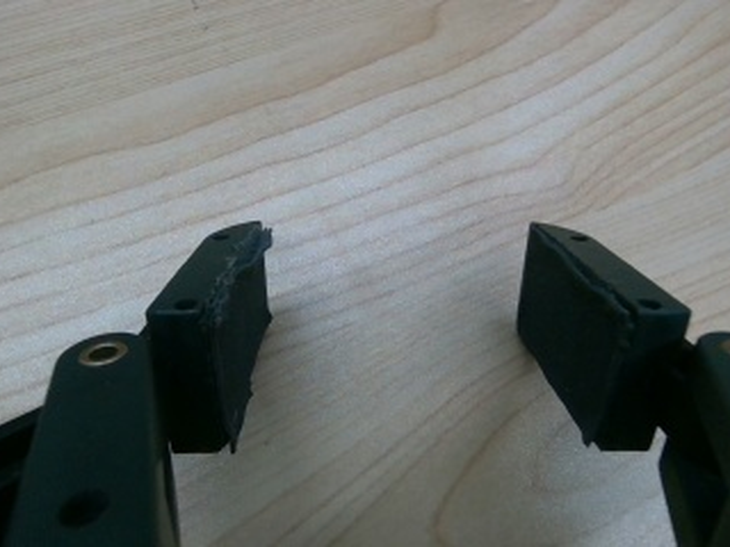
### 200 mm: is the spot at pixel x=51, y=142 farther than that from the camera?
nope

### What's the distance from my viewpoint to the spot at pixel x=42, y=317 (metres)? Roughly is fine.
0.10 m

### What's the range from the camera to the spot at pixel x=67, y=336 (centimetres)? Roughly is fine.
10 cm

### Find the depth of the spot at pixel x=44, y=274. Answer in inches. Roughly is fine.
4 in

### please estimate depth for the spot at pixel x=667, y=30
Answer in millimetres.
154 mm

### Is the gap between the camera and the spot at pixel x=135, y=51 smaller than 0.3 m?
yep

